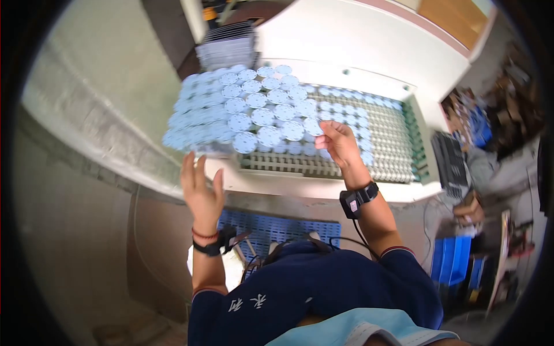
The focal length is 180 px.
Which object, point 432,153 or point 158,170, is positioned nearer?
point 432,153

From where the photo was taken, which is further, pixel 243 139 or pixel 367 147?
pixel 367 147

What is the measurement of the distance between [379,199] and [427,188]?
0.44 metres

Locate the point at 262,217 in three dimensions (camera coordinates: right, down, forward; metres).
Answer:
(-0.173, 0.364, 1.462)

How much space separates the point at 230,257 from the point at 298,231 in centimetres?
75.2

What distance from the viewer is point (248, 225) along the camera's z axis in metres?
1.43

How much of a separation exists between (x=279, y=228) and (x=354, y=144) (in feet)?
3.89

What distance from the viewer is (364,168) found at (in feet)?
1.17

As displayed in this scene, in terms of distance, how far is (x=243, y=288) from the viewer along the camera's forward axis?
24.9 cm

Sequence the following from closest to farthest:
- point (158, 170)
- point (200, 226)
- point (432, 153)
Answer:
point (200, 226), point (432, 153), point (158, 170)

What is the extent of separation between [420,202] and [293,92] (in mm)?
1850

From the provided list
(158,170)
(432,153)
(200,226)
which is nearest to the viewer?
(200,226)

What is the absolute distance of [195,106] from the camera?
38.5 cm

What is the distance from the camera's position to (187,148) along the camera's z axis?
16.74 inches

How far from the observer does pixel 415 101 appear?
577 millimetres

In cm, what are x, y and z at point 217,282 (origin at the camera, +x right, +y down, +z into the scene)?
(-16.1, 26.6, 35.6)

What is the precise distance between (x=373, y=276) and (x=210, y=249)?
0.32 metres

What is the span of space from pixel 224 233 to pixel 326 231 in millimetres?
1180

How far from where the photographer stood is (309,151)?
1.905 ft

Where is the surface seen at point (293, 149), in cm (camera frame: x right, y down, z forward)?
(3.3, -8.3, 58.2)

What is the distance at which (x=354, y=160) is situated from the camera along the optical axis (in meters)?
0.35

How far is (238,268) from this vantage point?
716mm

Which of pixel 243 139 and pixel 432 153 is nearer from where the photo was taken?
pixel 243 139
